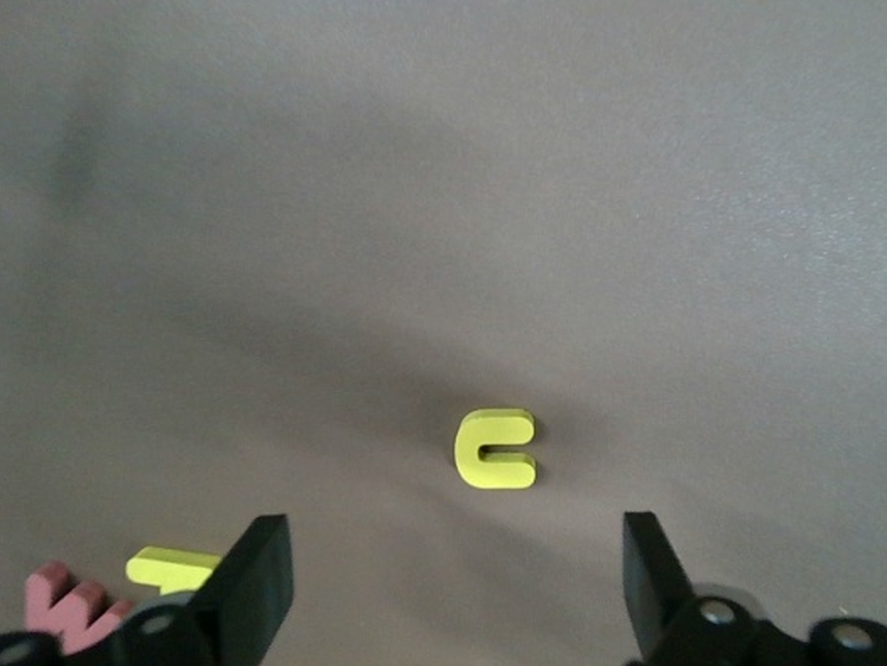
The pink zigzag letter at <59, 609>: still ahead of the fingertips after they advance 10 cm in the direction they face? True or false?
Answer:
False
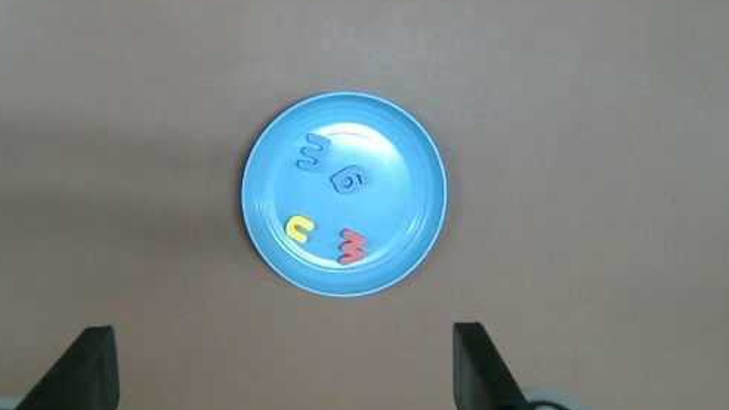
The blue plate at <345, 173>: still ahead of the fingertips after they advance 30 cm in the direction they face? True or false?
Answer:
True
